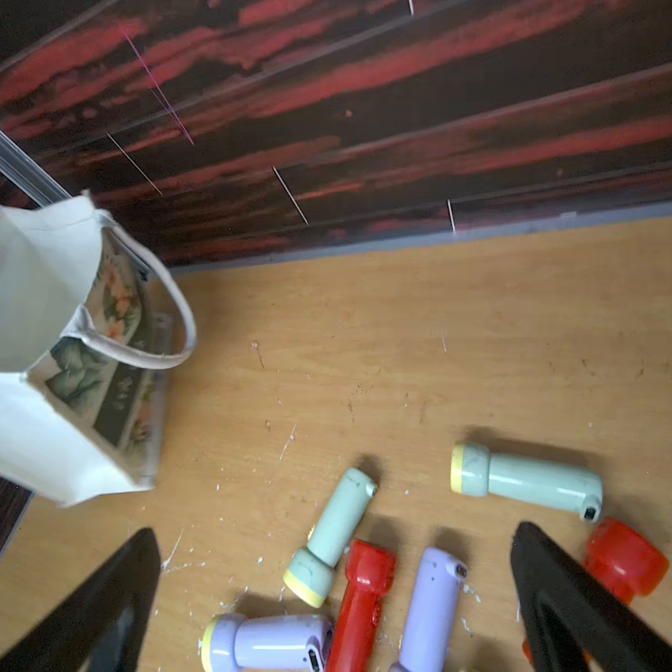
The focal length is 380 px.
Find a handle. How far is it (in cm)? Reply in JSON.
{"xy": [80, 328], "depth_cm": 36.1}
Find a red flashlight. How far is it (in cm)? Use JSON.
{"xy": [624, 562], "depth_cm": 27.5}
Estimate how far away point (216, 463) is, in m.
0.509
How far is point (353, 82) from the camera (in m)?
0.428
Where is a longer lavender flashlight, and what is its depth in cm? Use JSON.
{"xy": [424, 647], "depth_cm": 30.2}
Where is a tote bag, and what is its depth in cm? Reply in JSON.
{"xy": [31, 387], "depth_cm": 33.6}
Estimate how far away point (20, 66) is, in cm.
49.3
